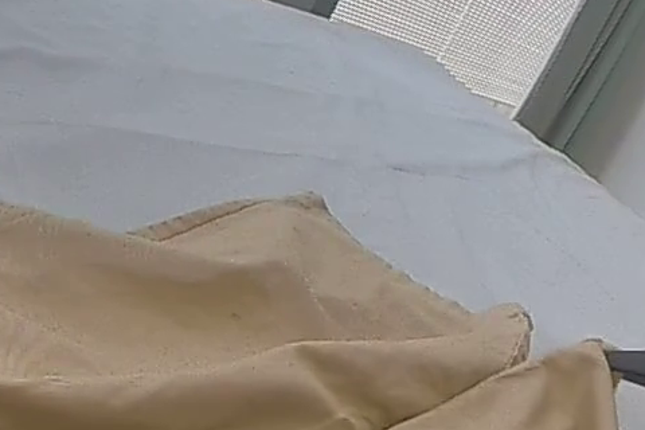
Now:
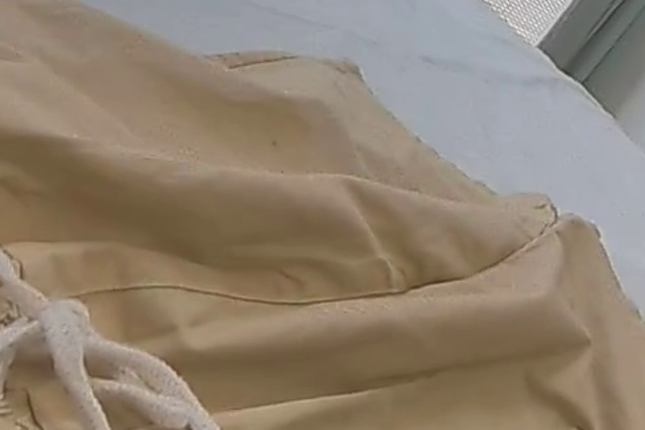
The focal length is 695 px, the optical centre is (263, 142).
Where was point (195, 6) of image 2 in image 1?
[154, 163]
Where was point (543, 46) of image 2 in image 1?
[524, 111]
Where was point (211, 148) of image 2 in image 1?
[170, 335]
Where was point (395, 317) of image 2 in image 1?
out of view
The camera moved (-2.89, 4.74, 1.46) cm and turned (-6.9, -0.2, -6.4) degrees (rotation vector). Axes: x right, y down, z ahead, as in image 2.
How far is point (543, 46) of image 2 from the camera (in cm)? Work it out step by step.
Match in image 1: (524, 111)
Lens distortion: too large to triangulate
Depth by eye: about 205.3 cm
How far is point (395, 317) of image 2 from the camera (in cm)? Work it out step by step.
Match in image 1: out of view, so can't triangulate
Depth by eye: about 28.3 cm
